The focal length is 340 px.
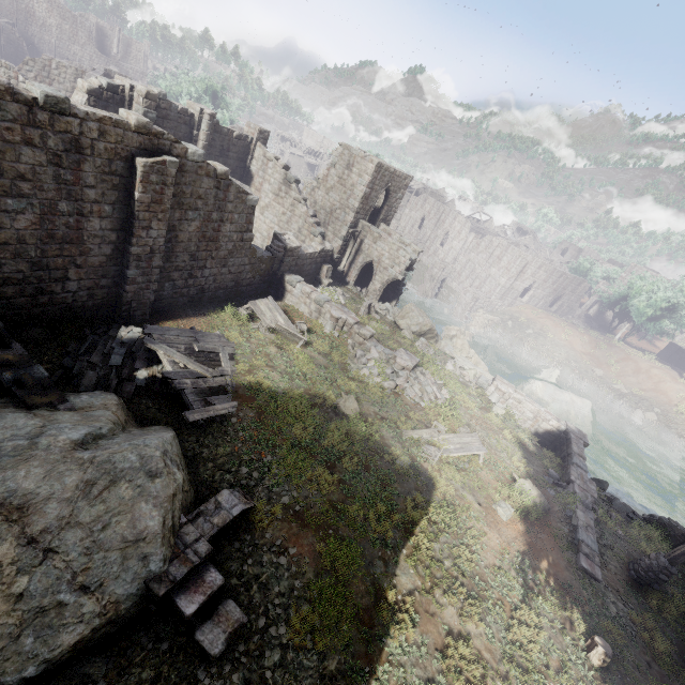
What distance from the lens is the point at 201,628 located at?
22.1 ft

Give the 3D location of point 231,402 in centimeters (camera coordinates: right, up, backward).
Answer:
(-404, -221, -1250)

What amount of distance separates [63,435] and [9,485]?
1.42 meters

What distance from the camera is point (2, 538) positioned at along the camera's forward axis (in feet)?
19.2

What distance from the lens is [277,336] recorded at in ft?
58.1

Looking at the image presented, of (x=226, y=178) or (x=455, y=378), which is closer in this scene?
(x=226, y=178)

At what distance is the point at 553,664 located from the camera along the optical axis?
8875 mm

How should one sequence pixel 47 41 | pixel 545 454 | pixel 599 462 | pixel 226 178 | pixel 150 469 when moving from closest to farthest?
pixel 150 469 < pixel 226 178 < pixel 545 454 < pixel 599 462 < pixel 47 41

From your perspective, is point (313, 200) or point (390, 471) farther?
point (313, 200)

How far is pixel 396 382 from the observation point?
17.7 meters

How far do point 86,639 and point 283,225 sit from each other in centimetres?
2485

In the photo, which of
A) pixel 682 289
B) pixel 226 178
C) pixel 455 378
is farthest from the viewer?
pixel 682 289

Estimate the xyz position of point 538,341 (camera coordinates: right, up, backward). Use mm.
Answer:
(24962, 68, -43531)

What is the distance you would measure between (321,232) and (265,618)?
74.4 feet

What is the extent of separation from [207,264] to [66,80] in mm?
27453

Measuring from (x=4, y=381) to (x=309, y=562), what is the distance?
8.98 metres

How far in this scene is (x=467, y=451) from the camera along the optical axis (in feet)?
47.1

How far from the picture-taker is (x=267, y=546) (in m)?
8.78

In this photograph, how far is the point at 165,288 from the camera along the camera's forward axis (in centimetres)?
1538

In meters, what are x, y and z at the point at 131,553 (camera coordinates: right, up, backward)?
(-4.08, -4.08, -6.61)

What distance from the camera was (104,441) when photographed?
25.9ft

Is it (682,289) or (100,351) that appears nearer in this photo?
(100,351)

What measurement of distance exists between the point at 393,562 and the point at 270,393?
7.35 metres
